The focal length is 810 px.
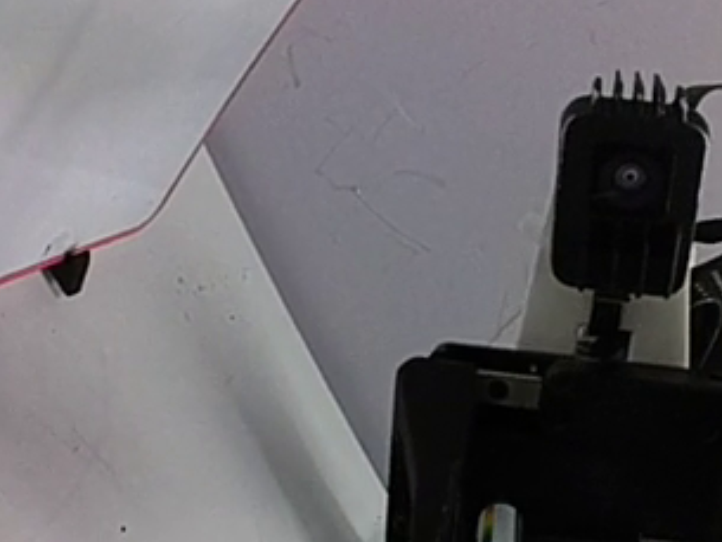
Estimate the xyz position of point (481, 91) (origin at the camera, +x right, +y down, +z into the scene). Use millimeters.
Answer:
(112, -172, 751)

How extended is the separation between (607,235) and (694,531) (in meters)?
0.09

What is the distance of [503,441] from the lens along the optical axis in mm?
217

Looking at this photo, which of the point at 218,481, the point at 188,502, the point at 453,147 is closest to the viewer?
the point at 188,502

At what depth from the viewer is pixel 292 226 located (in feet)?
2.66

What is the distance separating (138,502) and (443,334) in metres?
0.39

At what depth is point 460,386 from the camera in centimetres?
20.4

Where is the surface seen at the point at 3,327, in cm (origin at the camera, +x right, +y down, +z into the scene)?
(-21.4, 3.1, 45.1)

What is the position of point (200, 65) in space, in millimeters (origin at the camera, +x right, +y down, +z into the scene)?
(-100, -125, 478)

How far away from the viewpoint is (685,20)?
0.69m

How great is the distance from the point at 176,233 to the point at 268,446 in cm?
19.5

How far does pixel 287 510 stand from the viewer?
2.046ft

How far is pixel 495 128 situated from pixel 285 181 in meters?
0.22

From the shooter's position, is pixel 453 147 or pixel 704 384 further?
pixel 453 147

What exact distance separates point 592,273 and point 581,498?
2.51 inches

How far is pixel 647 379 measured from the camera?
20.4 centimetres

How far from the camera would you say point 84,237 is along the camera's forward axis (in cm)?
51.1

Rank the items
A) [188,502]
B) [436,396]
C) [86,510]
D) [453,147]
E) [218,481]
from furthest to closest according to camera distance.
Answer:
[453,147] > [218,481] > [188,502] > [86,510] > [436,396]

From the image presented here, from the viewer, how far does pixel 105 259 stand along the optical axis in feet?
1.88

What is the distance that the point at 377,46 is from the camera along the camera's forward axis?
77.4cm

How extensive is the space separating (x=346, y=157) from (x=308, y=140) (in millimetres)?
43

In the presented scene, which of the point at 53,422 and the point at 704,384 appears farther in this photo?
the point at 53,422

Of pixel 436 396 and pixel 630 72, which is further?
pixel 630 72
